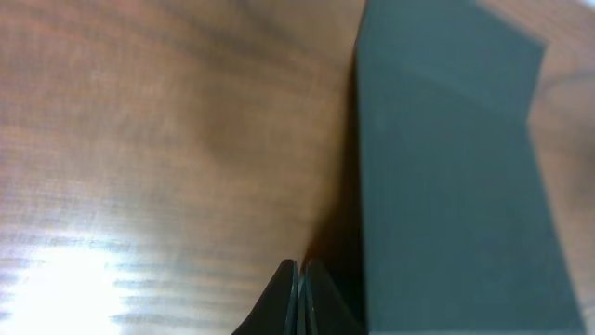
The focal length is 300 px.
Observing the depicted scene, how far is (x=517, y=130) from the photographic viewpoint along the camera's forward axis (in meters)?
0.288

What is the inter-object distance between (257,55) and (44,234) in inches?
6.06

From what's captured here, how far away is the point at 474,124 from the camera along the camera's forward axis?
0.247 m

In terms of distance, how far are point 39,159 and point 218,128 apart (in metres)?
0.091

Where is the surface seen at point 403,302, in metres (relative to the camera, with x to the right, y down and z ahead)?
(0.052, 0.068, 0.151)

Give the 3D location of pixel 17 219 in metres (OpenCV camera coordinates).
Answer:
(-0.143, 0.026, 0.152)

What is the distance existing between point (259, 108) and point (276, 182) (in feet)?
0.164

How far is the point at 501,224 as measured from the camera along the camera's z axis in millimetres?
218

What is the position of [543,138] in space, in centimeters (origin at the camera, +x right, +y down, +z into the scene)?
(25.4, -3.1, 31.0)

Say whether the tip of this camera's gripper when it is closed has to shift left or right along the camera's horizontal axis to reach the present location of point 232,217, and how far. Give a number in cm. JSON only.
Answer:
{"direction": "left", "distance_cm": 4.2}

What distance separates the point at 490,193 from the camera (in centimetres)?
22.6

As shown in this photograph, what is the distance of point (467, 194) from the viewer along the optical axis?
212mm

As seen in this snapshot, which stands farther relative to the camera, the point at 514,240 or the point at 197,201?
the point at 514,240

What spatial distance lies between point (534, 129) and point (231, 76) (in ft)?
0.999

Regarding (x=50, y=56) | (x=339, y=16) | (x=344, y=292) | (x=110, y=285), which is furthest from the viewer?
(x=344, y=292)

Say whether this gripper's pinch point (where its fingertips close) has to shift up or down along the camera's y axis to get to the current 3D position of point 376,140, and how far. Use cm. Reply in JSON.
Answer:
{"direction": "up", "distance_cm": 5.1}

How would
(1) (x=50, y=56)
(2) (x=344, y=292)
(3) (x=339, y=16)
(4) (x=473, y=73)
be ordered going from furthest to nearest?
1. (4) (x=473, y=73)
2. (2) (x=344, y=292)
3. (3) (x=339, y=16)
4. (1) (x=50, y=56)

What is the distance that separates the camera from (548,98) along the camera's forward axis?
0.307 meters

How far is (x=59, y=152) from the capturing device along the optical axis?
156 millimetres

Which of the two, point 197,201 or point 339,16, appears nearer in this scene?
point 197,201

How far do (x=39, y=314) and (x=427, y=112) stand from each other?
0.268 meters

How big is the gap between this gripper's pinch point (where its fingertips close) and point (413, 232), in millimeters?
103

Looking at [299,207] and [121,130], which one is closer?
[121,130]

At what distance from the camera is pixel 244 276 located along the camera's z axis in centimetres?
20.1

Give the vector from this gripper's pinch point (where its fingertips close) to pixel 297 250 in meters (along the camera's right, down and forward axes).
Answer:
(-0.001, 0.025, 0.119)

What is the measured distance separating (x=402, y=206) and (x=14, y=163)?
20.7 cm

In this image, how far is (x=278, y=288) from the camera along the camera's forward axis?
7.2 cm
